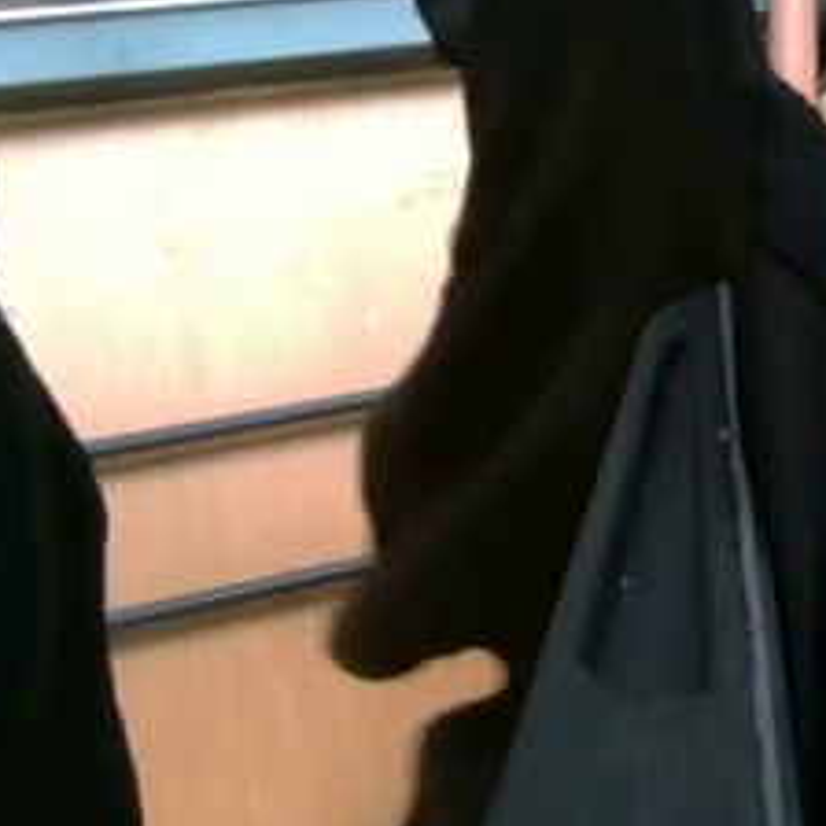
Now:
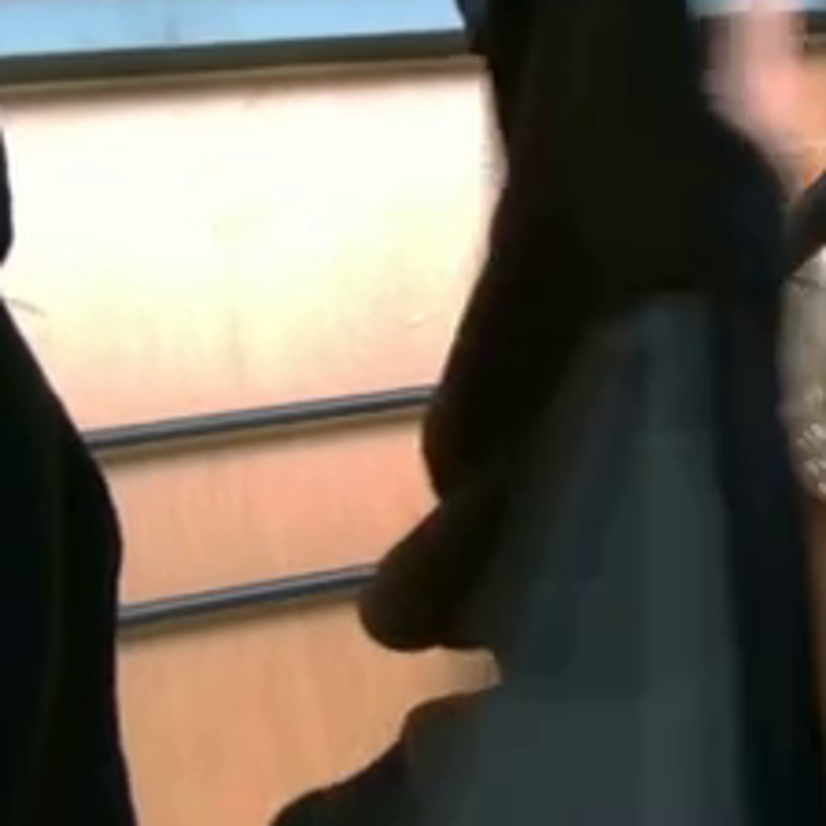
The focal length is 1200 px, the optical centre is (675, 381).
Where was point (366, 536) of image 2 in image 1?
[333, 538]
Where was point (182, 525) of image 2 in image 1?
[149, 536]
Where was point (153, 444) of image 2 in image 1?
[116, 458]
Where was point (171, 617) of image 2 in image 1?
[145, 624]
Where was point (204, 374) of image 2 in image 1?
[165, 388]
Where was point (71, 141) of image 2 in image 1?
[26, 169]
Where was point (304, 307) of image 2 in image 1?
[260, 320]
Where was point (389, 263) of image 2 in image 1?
[340, 274]
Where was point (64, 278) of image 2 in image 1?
[24, 303]
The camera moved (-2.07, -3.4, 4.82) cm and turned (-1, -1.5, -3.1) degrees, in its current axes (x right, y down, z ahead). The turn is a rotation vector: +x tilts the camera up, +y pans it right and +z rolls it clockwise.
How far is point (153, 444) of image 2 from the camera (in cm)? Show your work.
In image 1: (116, 458)
Lens distortion: small
Without the rotation = (116, 458) rotated by (1, 1.5, 3.1) degrees = (151, 407)
Parallax in y = 407 − 444 = -37 px
Pixels from centre = 407 − 381 = 26 px
Depth = (focal length × move down − pixels from centre × move ahead) / parallax = (1200 × (-3.4) − 26 × 4.82) / (-37) = (-4080 − 125.32) / (-37) = -4205.32 / (-37) = 113.7 cm
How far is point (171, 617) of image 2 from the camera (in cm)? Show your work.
In image 1: (145, 624)
Lens distortion: small
Without the rotation = (145, 624) rotated by (1, 1.5, 3.1) degrees = (172, 572)
Parallax in y = 572 − 617 = -45 px
Pixels from centre = 572 − 381 = 191 px
Depth = (focal length × move down − pixels from centre × move ahead) / parallax = (1200 × (-3.4) − 191 × 4.82) / (-45) = (-4080 − 920.62) / (-45) = -5000.62 / (-45) = 111.1 cm
